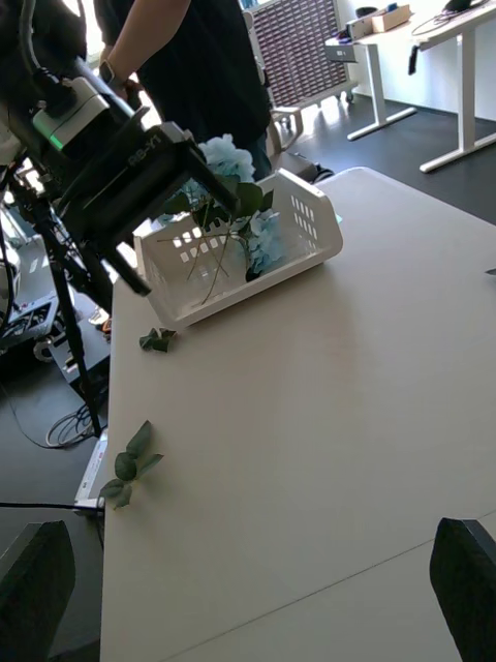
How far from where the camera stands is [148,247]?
0.902m

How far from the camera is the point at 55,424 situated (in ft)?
6.426

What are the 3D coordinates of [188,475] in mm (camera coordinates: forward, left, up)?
(519, 69, -183)

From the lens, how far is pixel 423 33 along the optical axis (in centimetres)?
212.6

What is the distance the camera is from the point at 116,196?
0.315 metres

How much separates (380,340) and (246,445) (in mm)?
240

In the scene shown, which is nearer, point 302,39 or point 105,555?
point 105,555

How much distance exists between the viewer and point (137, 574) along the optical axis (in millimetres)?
444

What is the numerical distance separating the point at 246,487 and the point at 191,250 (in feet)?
1.986

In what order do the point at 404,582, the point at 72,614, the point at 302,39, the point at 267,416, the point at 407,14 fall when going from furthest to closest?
the point at 302,39 > the point at 407,14 > the point at 72,614 > the point at 267,416 > the point at 404,582

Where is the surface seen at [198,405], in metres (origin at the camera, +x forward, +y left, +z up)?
(0.606, 0.065, -0.109)

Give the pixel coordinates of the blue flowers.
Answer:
(230, 160)

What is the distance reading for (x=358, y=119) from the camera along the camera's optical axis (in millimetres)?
3636

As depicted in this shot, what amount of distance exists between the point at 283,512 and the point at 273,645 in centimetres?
11.9

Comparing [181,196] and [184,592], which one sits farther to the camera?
[181,196]

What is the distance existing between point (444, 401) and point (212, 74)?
1.021 m

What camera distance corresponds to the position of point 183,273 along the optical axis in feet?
3.044

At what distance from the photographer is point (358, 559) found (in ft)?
1.250
